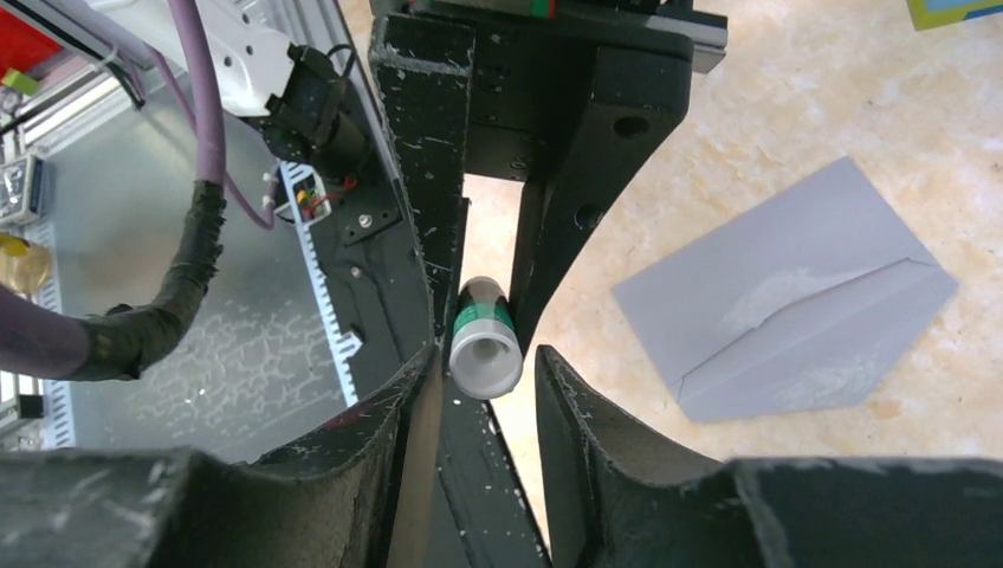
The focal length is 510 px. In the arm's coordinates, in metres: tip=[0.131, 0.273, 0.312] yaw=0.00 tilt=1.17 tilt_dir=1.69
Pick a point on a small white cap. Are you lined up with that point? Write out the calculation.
Small white cap: at (485, 357)
Spot straight below the gripper: (488, 358)
Error right in the image ~ 0.003 m
Error up in the image ~ -0.002 m
Image right, in the arm's axes = (cos(yaw), sin(yaw)) = (cos(0.00), sin(0.00)) = (1.000, 0.000)
Image up, in the arm's axes = (-sin(yaw), cos(yaw)) = (0.000, 1.000)
Move = error right * image right + error up * image up = 0.003 * (1.000, 0.000) + (-0.002) * (0.000, 1.000) = (0.003, -0.002) m
Target = tip + move = (0.131, 0.273) + (0.003, -0.002) = (0.134, 0.271) m
Distance to move = sqrt(0.003**2 + (-0.002)**2) = 0.004 m
Lined up (within 0.02 m)? 0.004 < 0.02, so yes
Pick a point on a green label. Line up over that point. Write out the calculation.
Green label: at (478, 310)
Spot straight below the gripper: (488, 358)
Error right in the image ~ -0.003 m
Error up in the image ~ 0.014 m
Image right, in the arm's axes = (cos(yaw), sin(yaw)) = (cos(0.00), sin(0.00)) = (1.000, 0.000)
Image up, in the arm's axes = (-sin(yaw), cos(yaw)) = (0.000, 1.000)
Move = error right * image right + error up * image up = -0.003 * (1.000, 0.000) + 0.014 * (0.000, 1.000) = (-0.003, 0.014) m
Target = tip + move = (0.131, 0.273) + (-0.003, 0.014) = (0.128, 0.287) m
Distance to move = sqrt((-0.003)**2 + 0.014**2) = 0.014 m
Lined up before moving (within 0.02 m)? 0.014 < 0.02, so yes
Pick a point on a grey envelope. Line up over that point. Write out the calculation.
Grey envelope: at (778, 314)
Spot straight below the gripper: (488, 358)
Error right in the image ~ 0.154 m
Error up in the image ~ 0.072 m
Image right, in the arm's axes = (cos(yaw), sin(yaw)) = (cos(0.00), sin(0.00)) = (1.000, 0.000)
Image up, in the arm's axes = (-sin(yaw), cos(yaw)) = (0.000, 1.000)
Move = error right * image right + error up * image up = 0.154 * (1.000, 0.000) + 0.072 * (0.000, 1.000) = (0.154, 0.072) m
Target = tip + move = (0.131, 0.273) + (0.154, 0.072) = (0.285, 0.345) m
Distance to move = sqrt(0.154**2 + 0.072**2) = 0.170 m
Lined up before moving (within 0.02 m)? 0.170 >= 0.02, so no
